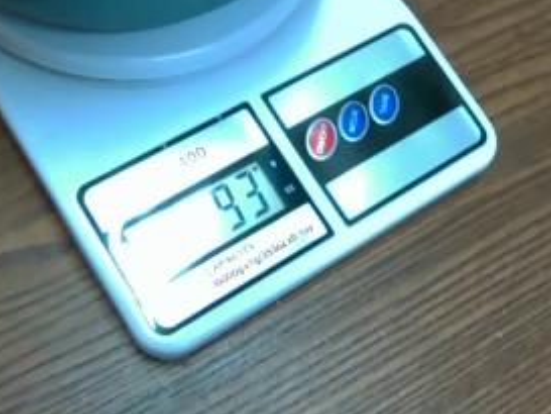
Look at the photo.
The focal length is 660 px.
The spot at (x=443, y=360) lies at roughly 0.225 meters from the camera.
The spot at (x=523, y=140) appears at a camera distance of 0.268 meters.
In camera coordinates, the spot at (x=27, y=148) has a depth of 0.216 meters.
The picture puts the spot at (x=83, y=172) at a depth of 0.214 meters.
The distance from the camera to the spot at (x=362, y=312) is 0.228 meters.
The spot at (x=402, y=364) is at a depth of 0.222 meters.
Looking through the camera, the spot at (x=503, y=307) is about 0.236 meters away.
